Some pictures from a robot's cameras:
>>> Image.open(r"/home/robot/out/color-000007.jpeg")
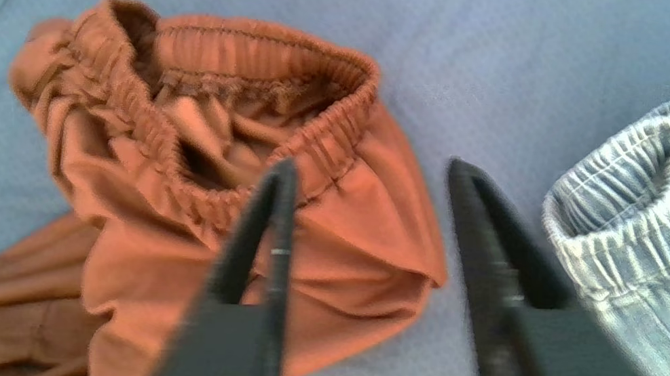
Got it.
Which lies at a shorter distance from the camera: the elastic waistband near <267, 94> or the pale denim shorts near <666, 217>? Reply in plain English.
Closer: the pale denim shorts
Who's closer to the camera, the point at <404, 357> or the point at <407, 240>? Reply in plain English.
The point at <407, 240> is nearer the lens.
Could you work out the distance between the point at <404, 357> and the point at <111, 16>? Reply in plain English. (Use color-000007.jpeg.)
I get 28.4 centimeters.
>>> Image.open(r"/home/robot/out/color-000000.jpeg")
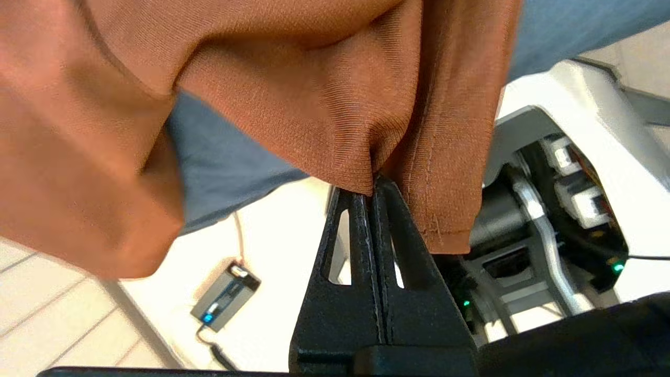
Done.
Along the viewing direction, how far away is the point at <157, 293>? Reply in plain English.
That's 107.8 centimeters.
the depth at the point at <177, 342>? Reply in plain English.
112.3 centimeters from the camera.
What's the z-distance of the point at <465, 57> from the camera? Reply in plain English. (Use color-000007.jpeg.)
32.3 centimeters or so.
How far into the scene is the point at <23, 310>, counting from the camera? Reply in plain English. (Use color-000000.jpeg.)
88.2 centimeters, roughly.
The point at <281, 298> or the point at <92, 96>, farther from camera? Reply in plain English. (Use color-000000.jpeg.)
The point at <281, 298> sits farther back.
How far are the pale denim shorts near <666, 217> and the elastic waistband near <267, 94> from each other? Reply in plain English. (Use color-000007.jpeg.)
Straight line: 22.8 centimeters.
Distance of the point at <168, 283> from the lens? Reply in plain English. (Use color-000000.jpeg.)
Maybe 105.6 centimeters.
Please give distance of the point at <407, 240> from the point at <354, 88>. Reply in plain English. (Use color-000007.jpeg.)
It's about 10.1 centimeters.
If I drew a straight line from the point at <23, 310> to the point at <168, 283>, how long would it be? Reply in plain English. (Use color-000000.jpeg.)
It's about 34.0 centimeters.
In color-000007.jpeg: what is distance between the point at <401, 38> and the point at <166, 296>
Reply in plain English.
It's about 24.4 centimeters.
